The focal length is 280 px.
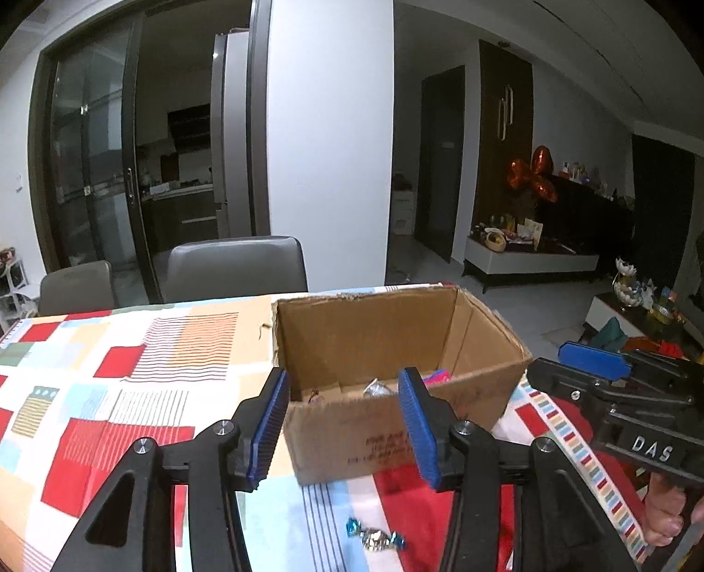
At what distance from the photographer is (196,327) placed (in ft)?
1.639

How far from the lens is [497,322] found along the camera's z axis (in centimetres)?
28.0

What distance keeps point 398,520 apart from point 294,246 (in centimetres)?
60.7

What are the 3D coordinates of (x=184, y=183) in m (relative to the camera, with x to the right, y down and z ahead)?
(-2.044, -1.305, 2.910)

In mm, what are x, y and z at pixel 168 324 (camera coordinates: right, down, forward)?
(-385, 77, 502)

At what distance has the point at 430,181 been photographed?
3100mm

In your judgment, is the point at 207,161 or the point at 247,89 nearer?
the point at 247,89

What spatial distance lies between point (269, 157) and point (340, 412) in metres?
1.235

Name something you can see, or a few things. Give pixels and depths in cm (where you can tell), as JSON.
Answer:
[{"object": "open cardboard box", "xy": [393, 339], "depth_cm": 35.6}, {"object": "silver-wrapped snack", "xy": [377, 388]}, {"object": "blue-and-silver wrapped candy", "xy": [376, 537], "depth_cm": 18.4}, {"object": "pink packet", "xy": [436, 376]}, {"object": "tablecloth", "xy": [116, 394], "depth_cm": 31.4}]

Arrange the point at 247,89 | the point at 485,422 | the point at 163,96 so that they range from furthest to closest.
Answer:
the point at 163,96, the point at 247,89, the point at 485,422

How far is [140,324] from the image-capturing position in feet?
1.613

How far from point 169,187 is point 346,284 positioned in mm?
2591

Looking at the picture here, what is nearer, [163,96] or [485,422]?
[485,422]

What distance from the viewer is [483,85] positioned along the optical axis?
1.801 metres

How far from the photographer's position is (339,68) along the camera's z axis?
40.25 inches

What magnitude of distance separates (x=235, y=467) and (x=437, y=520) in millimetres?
267

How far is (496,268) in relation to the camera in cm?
215.5

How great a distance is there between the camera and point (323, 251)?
142.4cm
